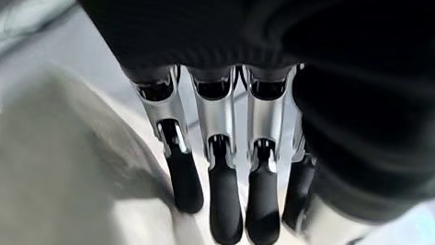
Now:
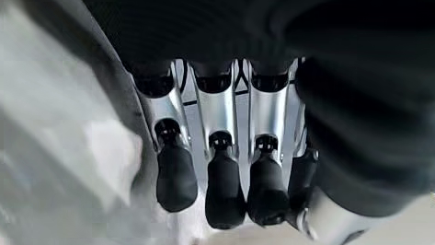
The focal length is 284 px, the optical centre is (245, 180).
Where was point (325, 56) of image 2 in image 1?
on the gripper
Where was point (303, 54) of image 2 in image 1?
on the gripper
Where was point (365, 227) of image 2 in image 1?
on the gripper
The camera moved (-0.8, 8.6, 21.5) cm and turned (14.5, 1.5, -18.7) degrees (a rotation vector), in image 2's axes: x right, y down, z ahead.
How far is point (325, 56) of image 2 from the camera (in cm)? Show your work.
Match in image 1: it moves with the camera, so can't triangulate
Depth by eye ≈ 5.3 cm
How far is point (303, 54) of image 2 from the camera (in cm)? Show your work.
Match in image 1: it moves with the camera, so can't triangulate
Depth by eye ≈ 5.8 cm
